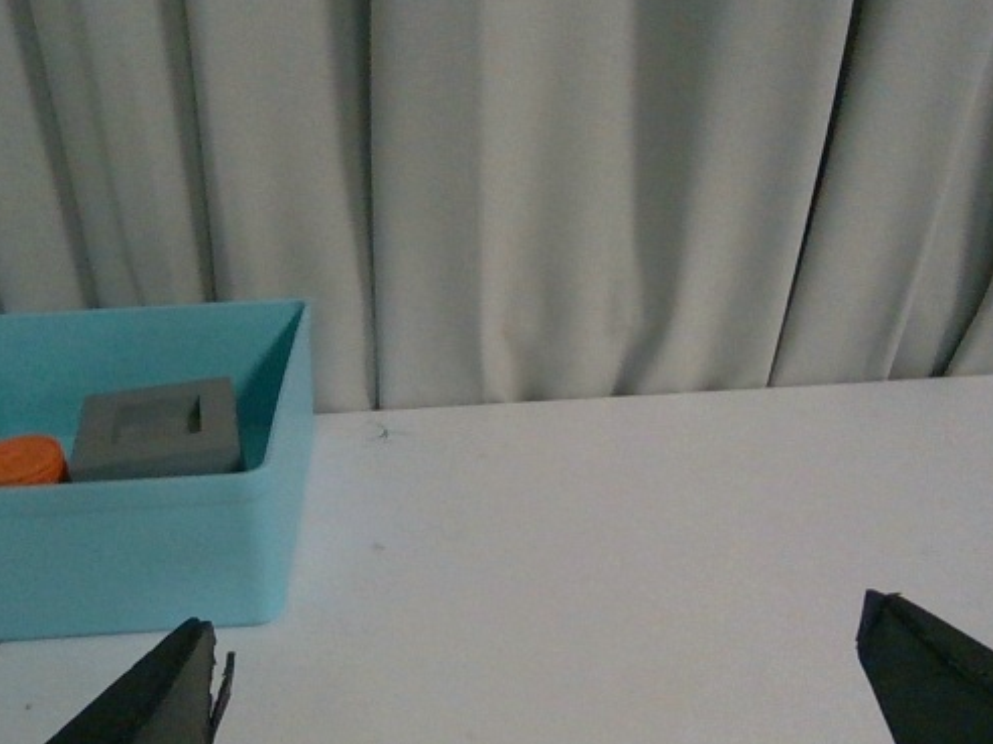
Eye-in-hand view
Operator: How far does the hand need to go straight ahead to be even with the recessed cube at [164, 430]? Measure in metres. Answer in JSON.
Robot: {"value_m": 0.329}
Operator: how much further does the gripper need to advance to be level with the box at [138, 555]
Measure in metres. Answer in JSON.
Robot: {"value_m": 0.240}
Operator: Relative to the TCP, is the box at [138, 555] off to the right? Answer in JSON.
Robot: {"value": false}
